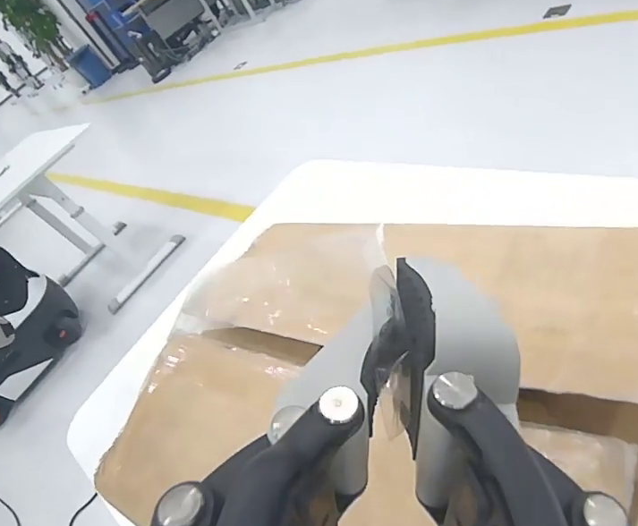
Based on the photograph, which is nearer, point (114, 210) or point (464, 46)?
point (464, 46)

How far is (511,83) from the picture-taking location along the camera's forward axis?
1.806 metres

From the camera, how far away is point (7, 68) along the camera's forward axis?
5.722 meters

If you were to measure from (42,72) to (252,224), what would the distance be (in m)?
6.363

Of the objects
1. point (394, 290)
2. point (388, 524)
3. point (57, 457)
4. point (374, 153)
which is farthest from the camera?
point (374, 153)

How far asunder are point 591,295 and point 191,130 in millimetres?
3482

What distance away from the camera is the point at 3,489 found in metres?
1.597

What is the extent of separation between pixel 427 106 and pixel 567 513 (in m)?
2.152

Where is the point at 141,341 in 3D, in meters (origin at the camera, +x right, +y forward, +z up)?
(-0.270, 0.707, -0.121)

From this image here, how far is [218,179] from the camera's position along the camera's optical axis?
2552 millimetres

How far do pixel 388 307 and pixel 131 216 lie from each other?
9.473ft

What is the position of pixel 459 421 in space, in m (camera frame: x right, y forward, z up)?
(0.025, 0.074, -0.029)

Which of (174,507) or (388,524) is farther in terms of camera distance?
(388,524)

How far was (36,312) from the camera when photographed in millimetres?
1932

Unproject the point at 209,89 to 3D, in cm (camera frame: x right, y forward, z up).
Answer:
(-90.9, 388.0, 144.6)

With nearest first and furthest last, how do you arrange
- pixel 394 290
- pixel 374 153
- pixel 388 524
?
pixel 394 290 < pixel 388 524 < pixel 374 153

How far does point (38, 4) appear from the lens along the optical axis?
537.6cm

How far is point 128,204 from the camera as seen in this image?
9.606 ft

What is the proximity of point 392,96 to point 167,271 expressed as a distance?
1407 mm

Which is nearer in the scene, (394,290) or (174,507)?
(174,507)

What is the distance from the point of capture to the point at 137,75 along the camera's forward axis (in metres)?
5.422

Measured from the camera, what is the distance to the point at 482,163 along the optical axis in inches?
60.98

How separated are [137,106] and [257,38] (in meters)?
1.353
